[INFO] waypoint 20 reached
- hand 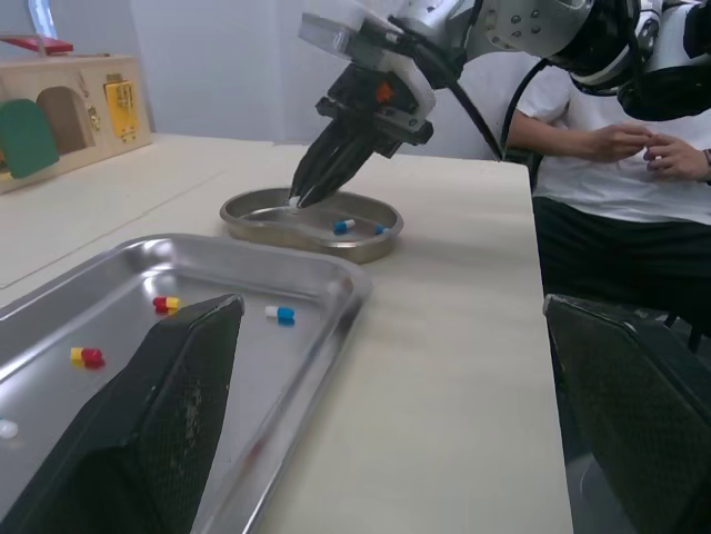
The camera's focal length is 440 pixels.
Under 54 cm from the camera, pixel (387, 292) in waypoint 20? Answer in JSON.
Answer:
{"answer": true}
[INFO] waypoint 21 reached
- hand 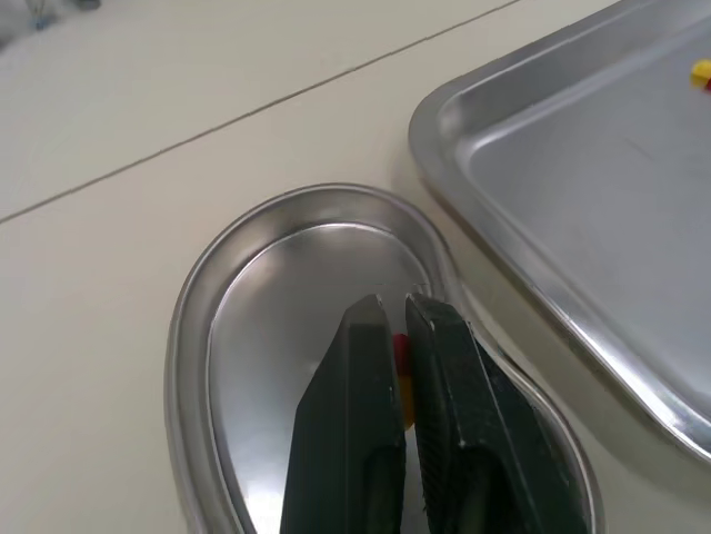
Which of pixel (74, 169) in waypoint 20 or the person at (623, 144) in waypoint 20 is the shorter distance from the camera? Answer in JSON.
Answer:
{"answer": "pixel (74, 169) in waypoint 20"}
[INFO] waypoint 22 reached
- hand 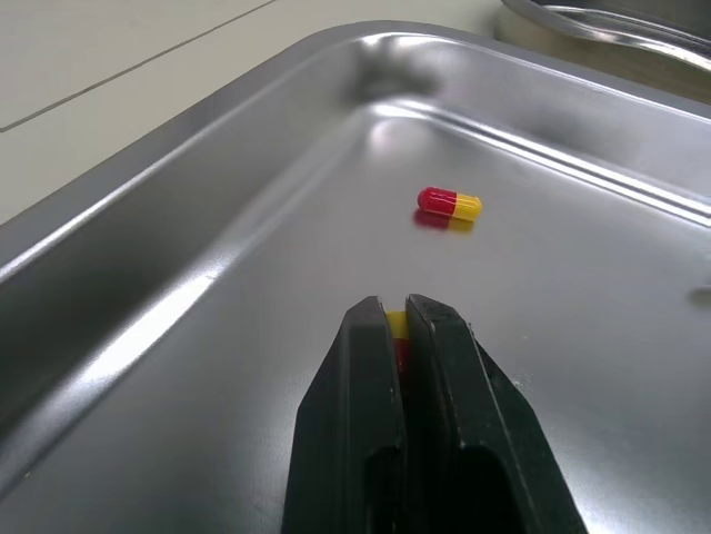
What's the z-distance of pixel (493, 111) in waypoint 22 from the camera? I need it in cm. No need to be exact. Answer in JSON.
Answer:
{"answer_cm": 16}
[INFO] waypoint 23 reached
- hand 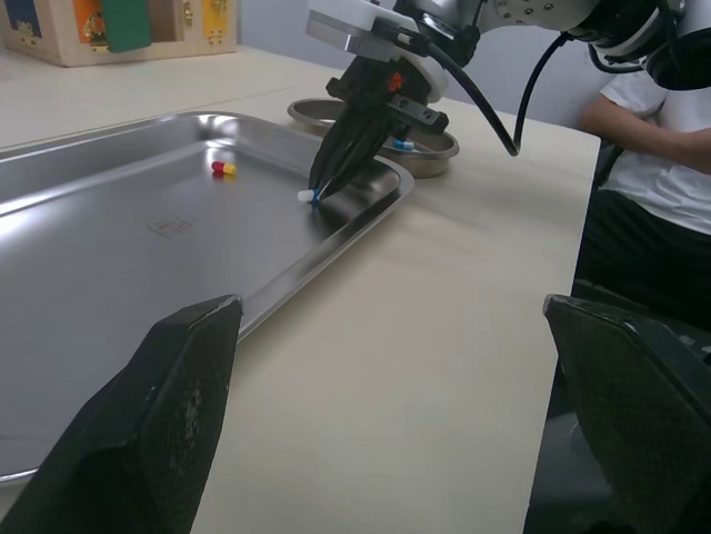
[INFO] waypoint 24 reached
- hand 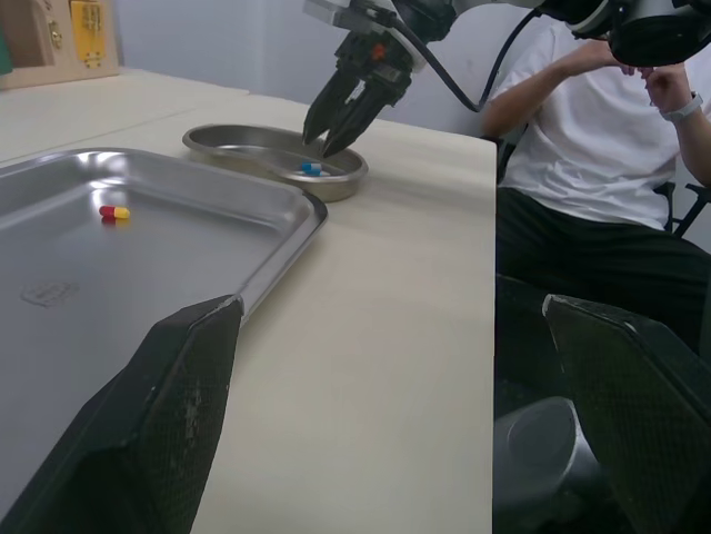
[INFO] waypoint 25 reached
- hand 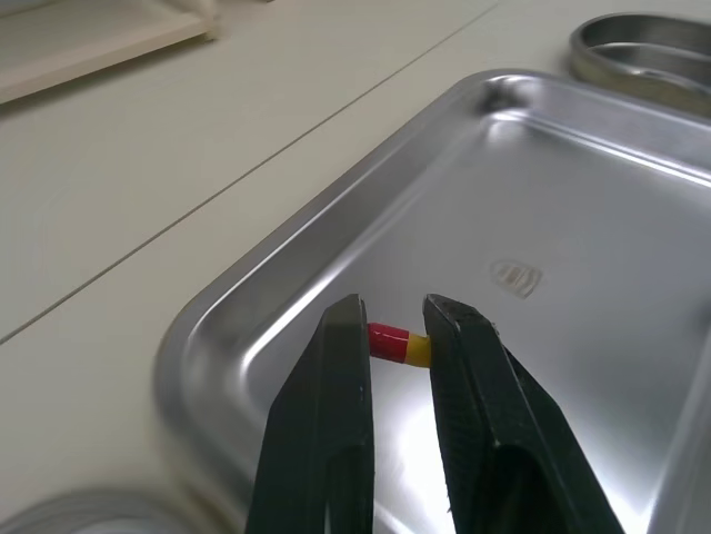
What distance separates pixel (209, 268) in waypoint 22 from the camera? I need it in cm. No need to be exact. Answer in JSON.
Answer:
{"answer_cm": 11}
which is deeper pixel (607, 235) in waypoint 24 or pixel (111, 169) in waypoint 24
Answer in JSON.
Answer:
{"answer": "pixel (607, 235) in waypoint 24"}
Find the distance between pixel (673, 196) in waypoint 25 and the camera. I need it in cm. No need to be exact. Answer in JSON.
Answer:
{"answer_cm": 24}
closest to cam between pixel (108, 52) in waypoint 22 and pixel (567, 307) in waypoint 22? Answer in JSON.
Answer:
{"answer": "pixel (567, 307) in waypoint 22"}
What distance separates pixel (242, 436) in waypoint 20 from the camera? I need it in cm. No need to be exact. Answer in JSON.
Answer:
{"answer_cm": 21}
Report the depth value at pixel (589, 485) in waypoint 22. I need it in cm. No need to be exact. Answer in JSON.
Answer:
{"answer_cm": 8}
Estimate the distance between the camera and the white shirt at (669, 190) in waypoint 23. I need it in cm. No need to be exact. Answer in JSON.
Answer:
{"answer_cm": 99}
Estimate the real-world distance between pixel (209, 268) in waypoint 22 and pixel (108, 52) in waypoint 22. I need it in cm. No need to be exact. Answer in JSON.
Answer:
{"answer_cm": 13}
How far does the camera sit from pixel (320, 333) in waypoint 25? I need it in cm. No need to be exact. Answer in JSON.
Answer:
{"answer_cm": 8}
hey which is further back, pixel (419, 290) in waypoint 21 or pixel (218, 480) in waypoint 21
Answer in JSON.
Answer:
{"answer": "pixel (419, 290) in waypoint 21"}
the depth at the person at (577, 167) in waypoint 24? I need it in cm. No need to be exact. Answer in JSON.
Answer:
{"answer_cm": 107}
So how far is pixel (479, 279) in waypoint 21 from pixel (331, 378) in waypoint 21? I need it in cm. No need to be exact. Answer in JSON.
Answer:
{"answer_cm": 12}
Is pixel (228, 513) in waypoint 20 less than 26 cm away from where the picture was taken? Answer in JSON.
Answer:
{"answer": true}
